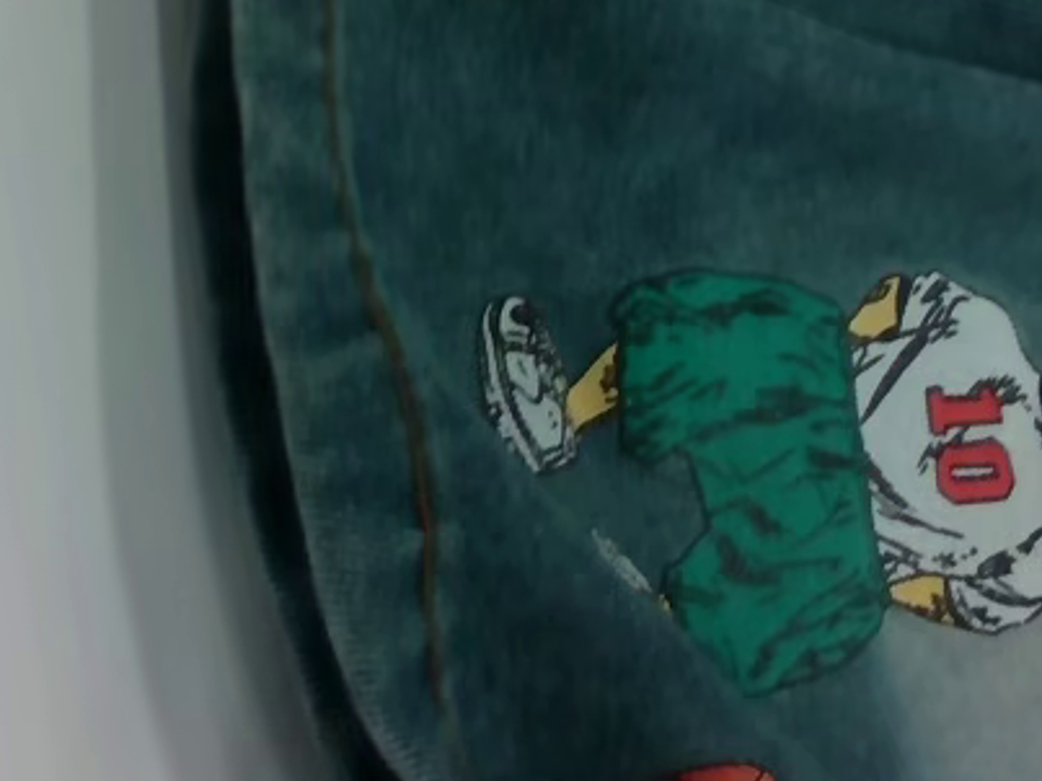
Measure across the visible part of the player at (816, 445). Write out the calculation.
Physical size ≈ 5.6 cm
Edge pixels: (792, 284), (848, 655)
Size in the image = √((848 − 792)² + (655 − 284)²) = 375 px
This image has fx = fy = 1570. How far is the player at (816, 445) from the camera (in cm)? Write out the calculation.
Distance = focal length × physical size / size in the image = 1570 × 5.6 / 375 = 23.4 cm
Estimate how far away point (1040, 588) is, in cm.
27.1
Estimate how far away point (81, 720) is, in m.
0.163
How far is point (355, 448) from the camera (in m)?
0.183
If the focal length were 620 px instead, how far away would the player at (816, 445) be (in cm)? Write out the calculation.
Distance = focal length × physical size / size in the image = 620 × 5.6 / 375 = 9.3 cm
